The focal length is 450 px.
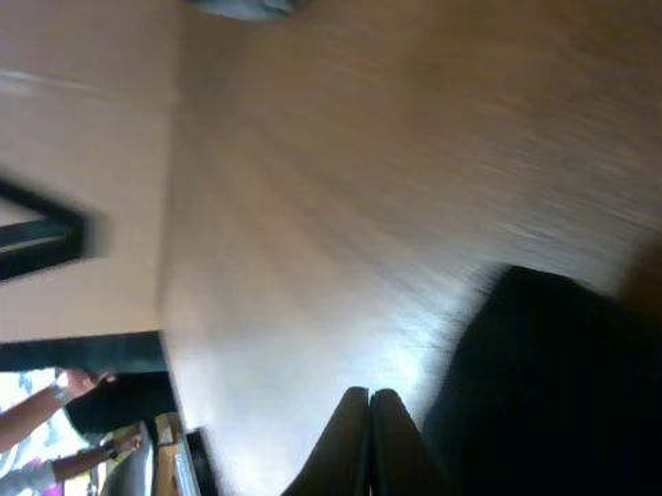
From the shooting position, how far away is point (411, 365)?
18.8 cm

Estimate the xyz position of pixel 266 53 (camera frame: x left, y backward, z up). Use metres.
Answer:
(0.047, -0.339, 0.146)

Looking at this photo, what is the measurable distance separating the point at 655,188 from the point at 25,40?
0.73 metres

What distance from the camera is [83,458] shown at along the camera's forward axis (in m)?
1.74

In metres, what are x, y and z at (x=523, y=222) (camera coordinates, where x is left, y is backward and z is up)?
(-0.062, -0.139, 0.008)

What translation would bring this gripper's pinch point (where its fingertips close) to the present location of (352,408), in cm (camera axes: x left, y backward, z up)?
(0.4, 1.4, 0.6)

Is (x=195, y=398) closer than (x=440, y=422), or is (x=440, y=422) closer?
(x=440, y=422)

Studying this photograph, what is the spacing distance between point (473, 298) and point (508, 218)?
1.26 inches

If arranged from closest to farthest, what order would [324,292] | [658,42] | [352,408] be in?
[352,408], [658,42], [324,292]

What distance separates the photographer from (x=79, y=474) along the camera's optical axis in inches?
69.45

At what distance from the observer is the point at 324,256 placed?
0.846 feet

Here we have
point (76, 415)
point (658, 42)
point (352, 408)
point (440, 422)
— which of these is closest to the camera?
point (352, 408)

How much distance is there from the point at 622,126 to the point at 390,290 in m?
0.12

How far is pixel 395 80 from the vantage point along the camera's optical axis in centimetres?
20.0

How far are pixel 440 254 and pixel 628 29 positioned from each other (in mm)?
93

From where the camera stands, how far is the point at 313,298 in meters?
0.27

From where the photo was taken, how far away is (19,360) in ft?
2.86

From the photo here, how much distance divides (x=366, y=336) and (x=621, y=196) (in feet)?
0.44

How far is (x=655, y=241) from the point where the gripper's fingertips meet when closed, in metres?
0.08

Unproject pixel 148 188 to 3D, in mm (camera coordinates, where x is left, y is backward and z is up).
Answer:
(289, -739, 96)

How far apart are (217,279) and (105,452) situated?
5.499ft

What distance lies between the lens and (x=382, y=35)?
208mm

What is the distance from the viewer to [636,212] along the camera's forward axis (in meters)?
0.11

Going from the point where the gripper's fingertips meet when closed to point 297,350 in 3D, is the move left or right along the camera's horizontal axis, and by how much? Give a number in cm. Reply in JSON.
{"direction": "left", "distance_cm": 2.9}

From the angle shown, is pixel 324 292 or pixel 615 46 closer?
pixel 615 46

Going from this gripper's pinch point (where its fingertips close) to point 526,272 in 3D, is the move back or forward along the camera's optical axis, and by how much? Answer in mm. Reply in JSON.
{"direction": "forward", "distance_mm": 43}

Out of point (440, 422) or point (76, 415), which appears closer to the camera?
point (440, 422)
